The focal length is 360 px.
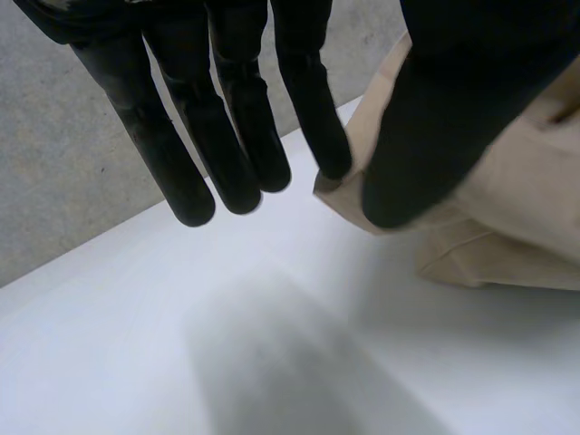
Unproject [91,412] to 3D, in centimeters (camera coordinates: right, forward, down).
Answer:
(-14.7, 26.0, 14.2)

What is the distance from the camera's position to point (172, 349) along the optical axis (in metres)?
0.29

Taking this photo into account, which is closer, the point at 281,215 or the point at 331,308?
the point at 331,308

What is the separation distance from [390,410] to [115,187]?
62.0 centimetres

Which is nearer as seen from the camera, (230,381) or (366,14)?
(230,381)

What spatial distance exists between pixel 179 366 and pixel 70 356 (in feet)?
0.48

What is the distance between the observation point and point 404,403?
0.18 metres

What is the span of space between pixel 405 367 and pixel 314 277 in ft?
0.37

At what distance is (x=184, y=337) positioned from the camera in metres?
0.29

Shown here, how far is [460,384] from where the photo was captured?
18.1 centimetres

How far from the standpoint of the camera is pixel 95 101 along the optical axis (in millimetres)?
603

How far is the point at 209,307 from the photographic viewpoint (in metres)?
0.32

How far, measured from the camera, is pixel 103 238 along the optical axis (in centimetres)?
62.5

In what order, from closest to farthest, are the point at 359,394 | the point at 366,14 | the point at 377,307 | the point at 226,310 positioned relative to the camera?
the point at 359,394 → the point at 377,307 → the point at 226,310 → the point at 366,14

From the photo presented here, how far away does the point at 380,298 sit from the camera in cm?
25.1

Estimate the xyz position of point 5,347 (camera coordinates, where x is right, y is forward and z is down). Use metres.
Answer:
(-0.327, 0.405, 0.146)

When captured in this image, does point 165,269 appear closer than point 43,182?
Yes

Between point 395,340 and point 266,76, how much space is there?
0.64 m

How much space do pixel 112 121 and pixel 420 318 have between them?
609 millimetres

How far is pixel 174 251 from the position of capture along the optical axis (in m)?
0.45

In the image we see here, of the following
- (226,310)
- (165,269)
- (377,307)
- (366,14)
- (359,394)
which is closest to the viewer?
(359,394)

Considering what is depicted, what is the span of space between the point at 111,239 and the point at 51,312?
0.18 meters

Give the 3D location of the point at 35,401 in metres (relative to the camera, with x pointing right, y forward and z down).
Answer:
(-0.217, 0.300, 0.153)
